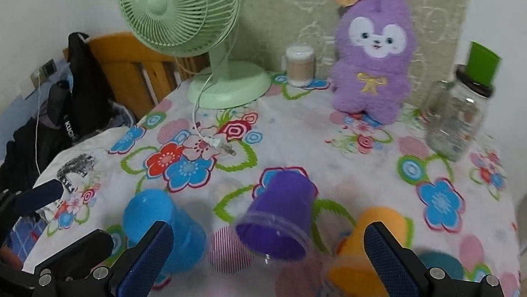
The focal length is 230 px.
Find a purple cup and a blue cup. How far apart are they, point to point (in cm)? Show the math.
Purple cup: at (275, 226), depth ≈ 17.1 cm
Blue cup: at (150, 206), depth ≈ 17.6 cm
Offset across the image ≈ 10.6 cm
Depth offset = 17.6 − 17.1 = 0.5 cm
Straight-line distance = √(offset across the image² + depth offset²) = √(10.6² + 0.5²) = 10.6 cm
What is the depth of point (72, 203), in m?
0.27
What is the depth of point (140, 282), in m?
0.07
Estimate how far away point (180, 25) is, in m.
0.27
